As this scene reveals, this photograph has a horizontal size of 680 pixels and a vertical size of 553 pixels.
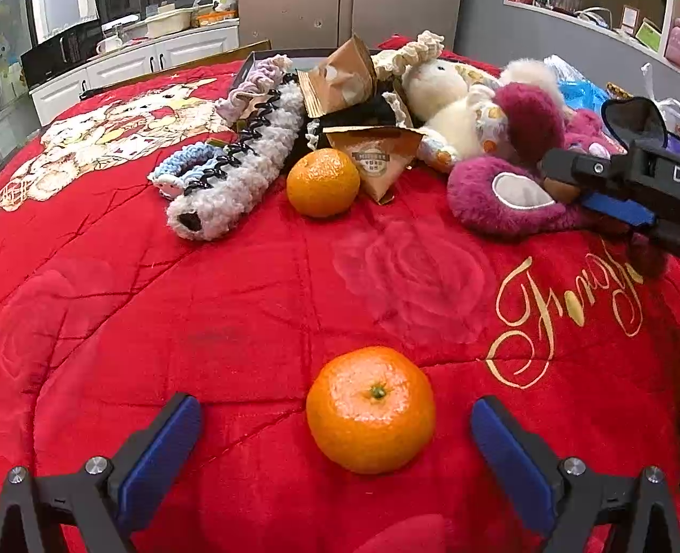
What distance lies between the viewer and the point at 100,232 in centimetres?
16.6

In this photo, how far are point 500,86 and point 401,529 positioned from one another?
0.843 ft

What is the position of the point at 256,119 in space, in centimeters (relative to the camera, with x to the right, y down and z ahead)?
(-5.0, -9.6, 18.0)

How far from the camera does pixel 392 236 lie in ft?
0.54

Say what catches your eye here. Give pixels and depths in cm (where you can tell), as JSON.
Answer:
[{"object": "brown paper packet", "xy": [376, 163], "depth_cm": 17.6}, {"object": "cream plush doll", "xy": [442, 99], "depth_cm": 19.2}, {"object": "red quilt", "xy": [180, 314], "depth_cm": 12.9}, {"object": "dark shallow tray", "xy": [256, 61]}]

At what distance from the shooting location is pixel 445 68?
191mm

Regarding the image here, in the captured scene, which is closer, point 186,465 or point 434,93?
point 186,465

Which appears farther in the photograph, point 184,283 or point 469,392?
point 184,283

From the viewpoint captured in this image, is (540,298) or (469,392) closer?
(469,392)

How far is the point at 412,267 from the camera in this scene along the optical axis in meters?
0.15

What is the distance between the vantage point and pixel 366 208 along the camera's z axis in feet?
0.58

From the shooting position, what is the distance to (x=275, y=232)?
16.5cm

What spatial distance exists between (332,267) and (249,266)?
0.126ft

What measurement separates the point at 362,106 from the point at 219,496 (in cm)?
21.8

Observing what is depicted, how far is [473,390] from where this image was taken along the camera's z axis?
4.39 inches

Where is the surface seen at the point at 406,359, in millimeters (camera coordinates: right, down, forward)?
(20, 25, 94)

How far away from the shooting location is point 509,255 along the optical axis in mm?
161

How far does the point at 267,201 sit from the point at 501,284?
0.14 metres
